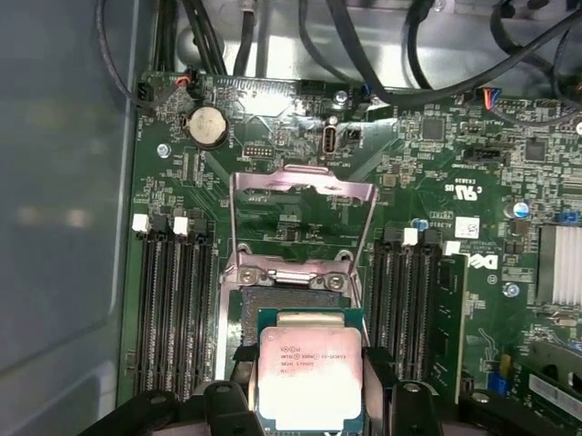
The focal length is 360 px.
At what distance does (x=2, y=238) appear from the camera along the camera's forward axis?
0.369ft

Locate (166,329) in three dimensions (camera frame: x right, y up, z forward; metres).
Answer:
(-0.067, -0.058, 0.195)

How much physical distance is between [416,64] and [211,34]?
0.119 m

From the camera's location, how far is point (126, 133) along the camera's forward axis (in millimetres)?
192

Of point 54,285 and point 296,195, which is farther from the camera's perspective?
point 296,195

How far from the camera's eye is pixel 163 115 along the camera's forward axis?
19.8cm

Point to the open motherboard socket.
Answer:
(272, 306)

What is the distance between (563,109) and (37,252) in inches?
10.46

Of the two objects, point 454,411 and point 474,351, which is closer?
point 454,411

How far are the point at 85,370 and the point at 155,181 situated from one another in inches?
3.92

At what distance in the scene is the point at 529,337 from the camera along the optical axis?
19.7 cm

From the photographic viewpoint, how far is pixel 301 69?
21.2 cm

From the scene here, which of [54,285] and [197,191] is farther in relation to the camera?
[197,191]

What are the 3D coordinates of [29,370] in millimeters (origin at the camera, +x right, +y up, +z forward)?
(-96, -54, 130)

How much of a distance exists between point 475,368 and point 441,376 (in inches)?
1.30

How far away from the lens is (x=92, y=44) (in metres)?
0.153

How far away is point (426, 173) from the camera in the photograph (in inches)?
7.82

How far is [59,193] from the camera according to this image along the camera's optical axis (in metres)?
0.139
